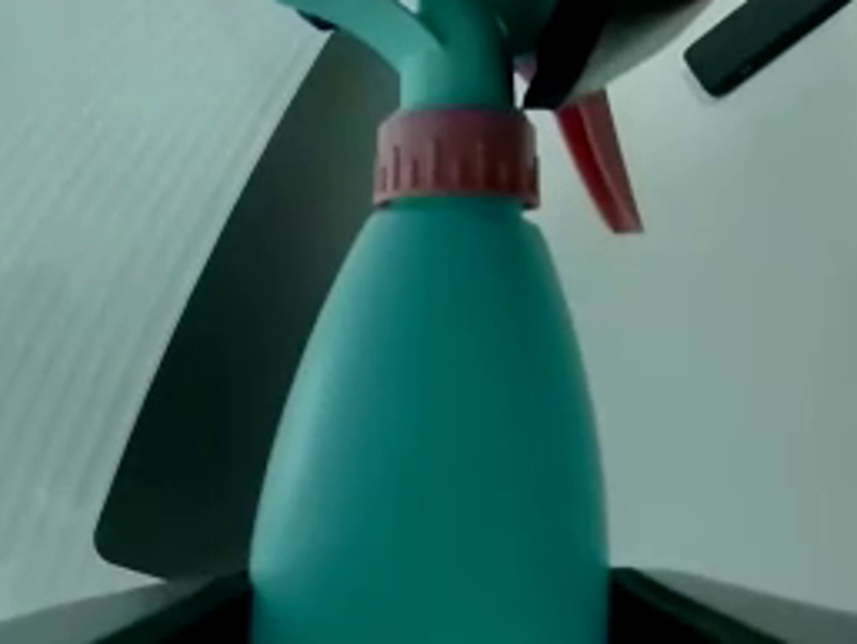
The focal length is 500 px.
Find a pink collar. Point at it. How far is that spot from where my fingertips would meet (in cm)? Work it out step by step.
Where the fingertips would meet: at (462, 560), depth ≈ 11.0 cm
Pink collar: at (455, 161), depth ≈ 6.6 cm
Forward = object depth - fingertip depth = 6.6 - 11.0 = -4.4 cm
Right of the fingertips ≈ -0.4 cm
Down from the fingertips ≈ -7.6 cm
Straight-line distance = sqrt(forward^2 + right^2 + down^2) = sqrt((-4.4)^2 + (-0.4)^2 + (-7.6)^2) = 8.8 cm
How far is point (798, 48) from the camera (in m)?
0.285
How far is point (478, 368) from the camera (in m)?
0.067
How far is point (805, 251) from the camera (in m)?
0.243
